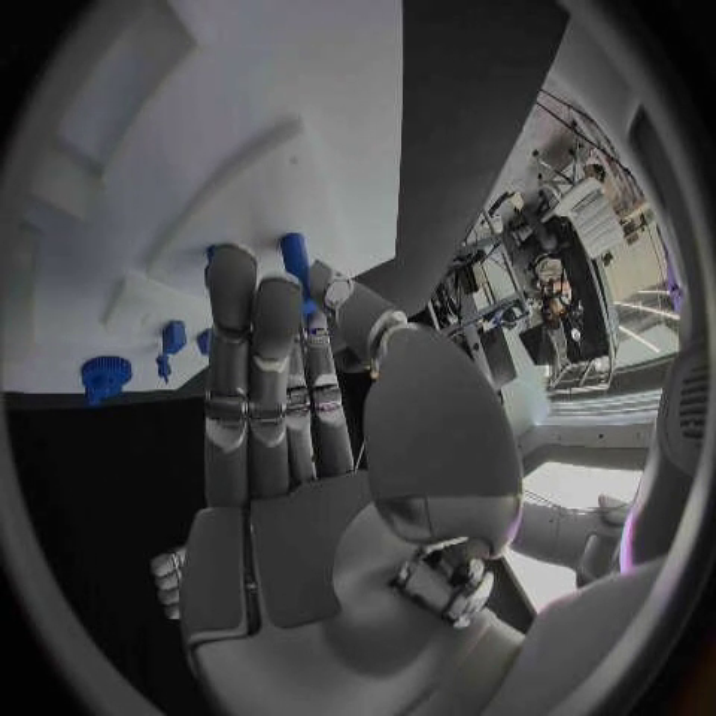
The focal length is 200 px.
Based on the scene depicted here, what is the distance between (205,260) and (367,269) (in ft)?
0.545

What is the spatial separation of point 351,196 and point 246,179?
67mm

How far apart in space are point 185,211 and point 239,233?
33 mm

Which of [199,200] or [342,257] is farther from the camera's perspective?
[342,257]

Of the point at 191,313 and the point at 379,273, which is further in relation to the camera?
the point at 379,273

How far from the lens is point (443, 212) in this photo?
17.1 cm

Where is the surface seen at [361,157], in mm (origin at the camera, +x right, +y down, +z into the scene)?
(6, -90, 92)

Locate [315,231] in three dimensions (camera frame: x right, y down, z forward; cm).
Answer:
(-2.6, -7.1, 13.1)

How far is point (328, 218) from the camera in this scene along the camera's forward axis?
126 millimetres

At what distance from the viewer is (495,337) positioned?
108.0 centimetres

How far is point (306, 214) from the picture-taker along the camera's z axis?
0.367 ft

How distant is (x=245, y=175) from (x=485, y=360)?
128.9 cm

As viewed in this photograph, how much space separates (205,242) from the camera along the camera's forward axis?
0.088 metres

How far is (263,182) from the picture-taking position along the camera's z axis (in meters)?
0.079

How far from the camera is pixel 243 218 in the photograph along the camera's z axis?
9.0cm

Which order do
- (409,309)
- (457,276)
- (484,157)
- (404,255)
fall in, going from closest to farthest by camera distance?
(484,157) < (404,255) < (409,309) < (457,276)

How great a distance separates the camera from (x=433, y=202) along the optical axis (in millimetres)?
153

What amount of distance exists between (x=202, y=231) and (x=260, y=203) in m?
0.034

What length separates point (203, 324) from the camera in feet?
0.519

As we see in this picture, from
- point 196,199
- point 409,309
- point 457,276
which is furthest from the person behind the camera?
point 457,276

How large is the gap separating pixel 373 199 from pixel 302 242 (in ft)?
0.186

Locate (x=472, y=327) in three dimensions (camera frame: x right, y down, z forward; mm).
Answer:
(724, -143, 1081)

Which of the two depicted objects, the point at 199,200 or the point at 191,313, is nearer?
the point at 199,200
